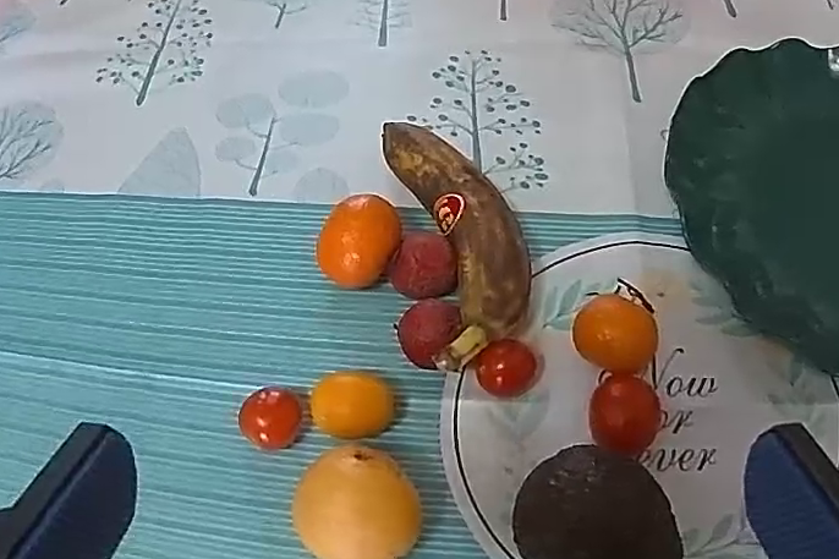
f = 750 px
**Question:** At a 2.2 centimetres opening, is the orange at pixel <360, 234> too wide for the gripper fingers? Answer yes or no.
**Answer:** Yes.

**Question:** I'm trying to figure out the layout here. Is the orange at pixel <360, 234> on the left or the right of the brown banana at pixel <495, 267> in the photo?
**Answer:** Left.

